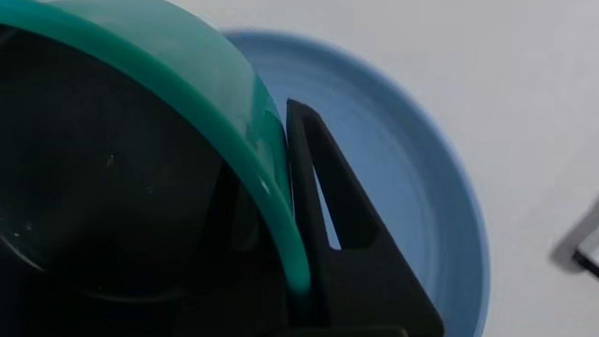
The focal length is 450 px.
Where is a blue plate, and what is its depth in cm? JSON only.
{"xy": [395, 147], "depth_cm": 20.0}
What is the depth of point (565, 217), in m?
0.19
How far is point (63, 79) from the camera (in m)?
0.10
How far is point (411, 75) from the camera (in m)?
0.20
